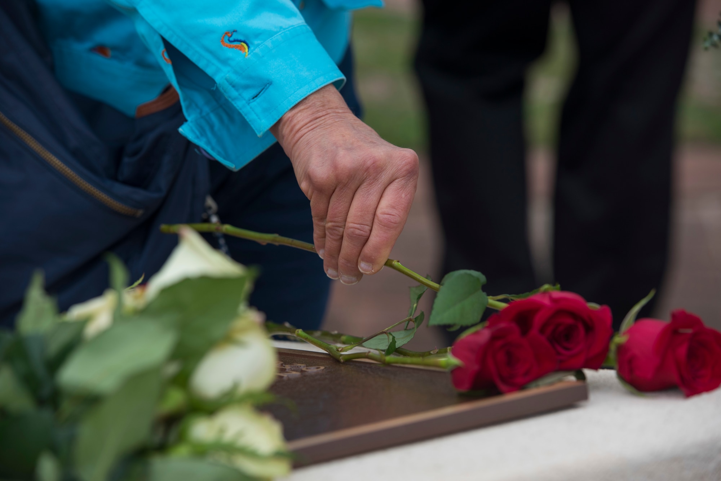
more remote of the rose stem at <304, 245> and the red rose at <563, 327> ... rose stem
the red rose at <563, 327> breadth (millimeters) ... 79
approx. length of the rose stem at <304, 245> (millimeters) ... 321
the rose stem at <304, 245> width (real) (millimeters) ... 5
